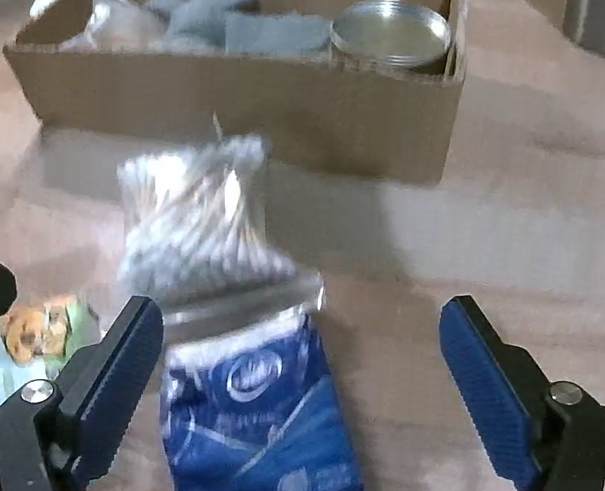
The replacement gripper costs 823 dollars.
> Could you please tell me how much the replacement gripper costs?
823 dollars
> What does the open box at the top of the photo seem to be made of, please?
Brown cardboard
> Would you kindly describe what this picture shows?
A gripper's two fingers are over a table with a blue packet, a clear bag of cotton swabs and a colourful pack with a cartoon picture, with an open box holding a tin and some cloth-like items behind them.
> Estimate the camera's range to the spot at pixel <412, 421>. (Unit: cm) Round it.
15 cm
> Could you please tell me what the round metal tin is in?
The round metal tin is in the cardboard box.
